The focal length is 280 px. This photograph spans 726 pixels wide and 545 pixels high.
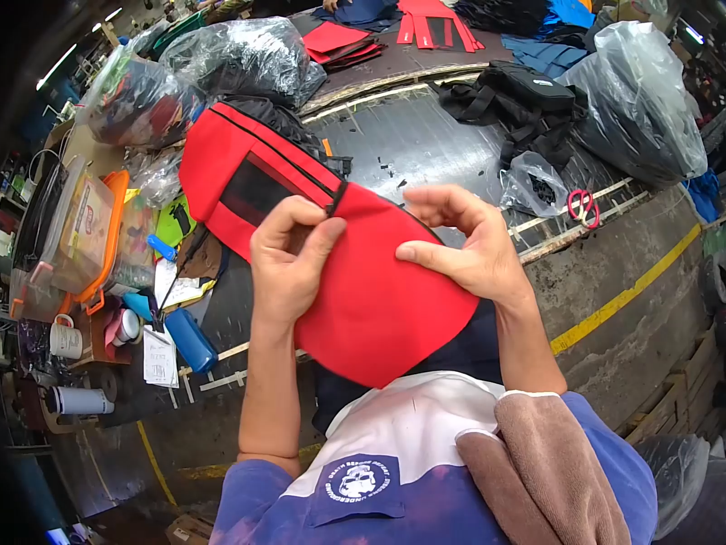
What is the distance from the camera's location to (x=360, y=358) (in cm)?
38.5

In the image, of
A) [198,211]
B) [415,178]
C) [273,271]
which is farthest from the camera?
[415,178]

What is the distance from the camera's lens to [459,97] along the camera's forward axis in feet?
1.961

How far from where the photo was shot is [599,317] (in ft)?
3.511

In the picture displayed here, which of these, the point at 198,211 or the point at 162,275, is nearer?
the point at 198,211

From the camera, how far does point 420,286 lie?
11.16 inches

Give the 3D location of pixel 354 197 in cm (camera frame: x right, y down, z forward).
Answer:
(-0.8, -6.4, 23.4)

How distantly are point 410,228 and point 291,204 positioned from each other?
0.113m

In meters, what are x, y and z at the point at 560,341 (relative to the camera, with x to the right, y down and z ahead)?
(0.953, 0.332, 1.067)

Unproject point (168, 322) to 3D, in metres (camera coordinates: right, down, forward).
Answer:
(-0.435, 0.102, 0.496)

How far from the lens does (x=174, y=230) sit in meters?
0.611

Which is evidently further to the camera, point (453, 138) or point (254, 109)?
point (453, 138)

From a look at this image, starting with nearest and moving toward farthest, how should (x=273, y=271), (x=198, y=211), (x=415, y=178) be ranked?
(x=273, y=271), (x=198, y=211), (x=415, y=178)

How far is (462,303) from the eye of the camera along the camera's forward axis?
29.1cm

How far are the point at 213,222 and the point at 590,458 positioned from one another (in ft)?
2.202

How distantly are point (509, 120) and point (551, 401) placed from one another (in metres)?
0.672

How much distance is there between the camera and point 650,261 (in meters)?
1.097

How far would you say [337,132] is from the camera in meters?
0.653

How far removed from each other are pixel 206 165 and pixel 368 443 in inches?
22.36

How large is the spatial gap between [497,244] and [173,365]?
2.237ft

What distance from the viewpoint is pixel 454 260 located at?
0.806 feet

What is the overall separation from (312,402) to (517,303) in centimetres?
48.7
